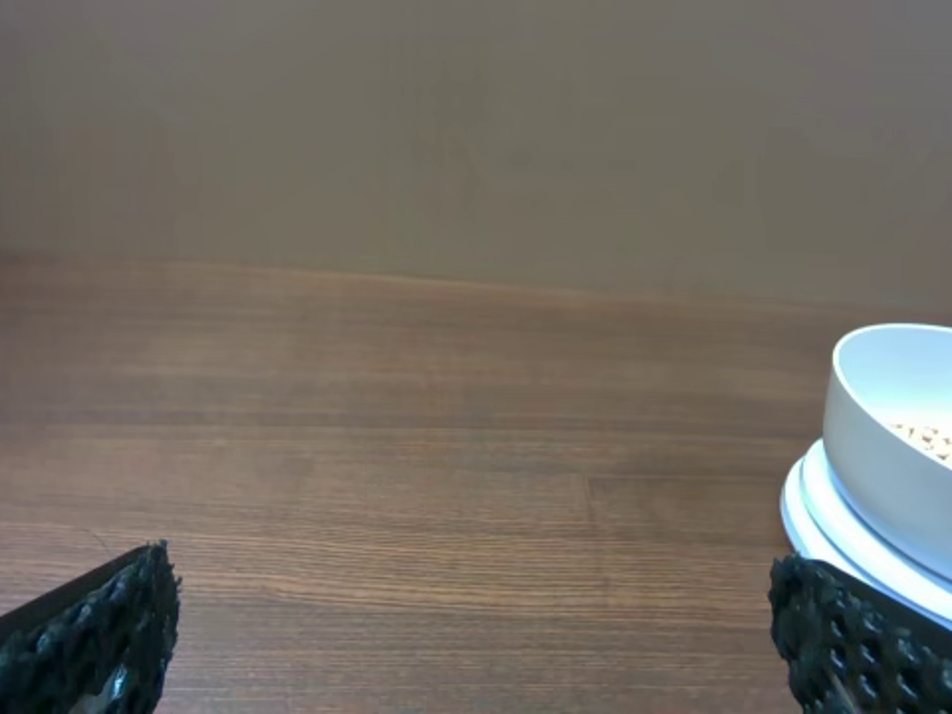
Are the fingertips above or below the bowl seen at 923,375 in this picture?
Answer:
below
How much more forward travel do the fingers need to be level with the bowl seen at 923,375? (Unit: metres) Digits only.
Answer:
0.256
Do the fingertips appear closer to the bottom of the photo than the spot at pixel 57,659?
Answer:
no
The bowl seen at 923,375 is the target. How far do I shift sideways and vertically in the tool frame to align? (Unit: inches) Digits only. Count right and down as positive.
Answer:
(+9.8, +3.9)
